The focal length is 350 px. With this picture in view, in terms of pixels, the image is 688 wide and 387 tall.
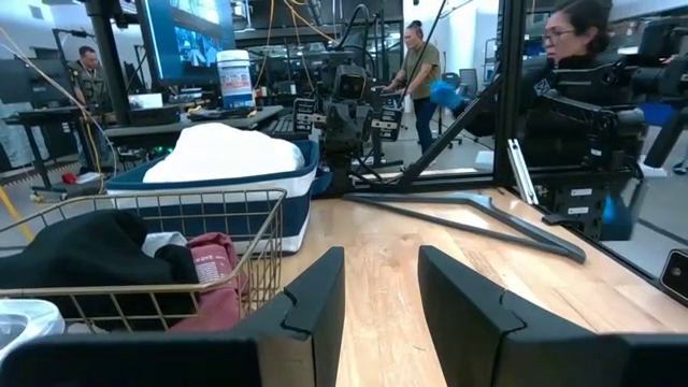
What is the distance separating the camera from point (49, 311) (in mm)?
172

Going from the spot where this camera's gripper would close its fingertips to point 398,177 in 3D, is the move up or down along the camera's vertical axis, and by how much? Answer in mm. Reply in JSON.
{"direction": "up", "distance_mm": 61}

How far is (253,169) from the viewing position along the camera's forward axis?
0.486m

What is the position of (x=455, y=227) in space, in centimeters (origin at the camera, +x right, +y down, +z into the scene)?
(18.1, 5.0, 57.9)

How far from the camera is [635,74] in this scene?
66.3 cm

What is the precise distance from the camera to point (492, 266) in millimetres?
457

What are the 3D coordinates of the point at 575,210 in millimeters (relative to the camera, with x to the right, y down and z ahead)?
(511, 29, 770)

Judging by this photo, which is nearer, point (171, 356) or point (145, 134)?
point (171, 356)

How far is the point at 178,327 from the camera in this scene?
310 millimetres

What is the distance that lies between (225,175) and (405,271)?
0.275 meters

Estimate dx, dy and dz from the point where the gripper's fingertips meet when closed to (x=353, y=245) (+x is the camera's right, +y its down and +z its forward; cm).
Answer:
(0.0, 5.6, 43.3)

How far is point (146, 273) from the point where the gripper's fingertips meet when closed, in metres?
0.263

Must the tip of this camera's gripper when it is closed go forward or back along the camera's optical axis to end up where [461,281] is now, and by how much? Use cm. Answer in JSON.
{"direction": "back", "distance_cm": 3.0}

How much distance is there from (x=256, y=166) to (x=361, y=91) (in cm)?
22.2

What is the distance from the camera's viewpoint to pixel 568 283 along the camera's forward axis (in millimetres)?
409

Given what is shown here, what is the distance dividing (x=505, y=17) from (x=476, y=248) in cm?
47.6

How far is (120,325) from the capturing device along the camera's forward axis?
0.998 ft

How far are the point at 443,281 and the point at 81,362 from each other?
0.070 metres

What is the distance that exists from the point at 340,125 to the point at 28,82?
461.1 cm

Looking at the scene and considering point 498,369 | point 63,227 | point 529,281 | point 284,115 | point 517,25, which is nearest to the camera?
point 498,369

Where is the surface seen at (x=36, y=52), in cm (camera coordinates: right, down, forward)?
(-337.1, -157.3, 374.4)

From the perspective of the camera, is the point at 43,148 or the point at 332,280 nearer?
the point at 332,280

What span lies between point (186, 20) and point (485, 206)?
1.069 meters

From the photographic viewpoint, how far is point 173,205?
461 mm

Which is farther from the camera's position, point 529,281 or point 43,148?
point 43,148

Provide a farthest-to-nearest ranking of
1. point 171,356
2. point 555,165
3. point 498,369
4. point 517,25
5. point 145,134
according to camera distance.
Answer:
point 145,134, point 555,165, point 517,25, point 498,369, point 171,356

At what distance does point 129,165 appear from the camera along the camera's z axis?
119.0 cm
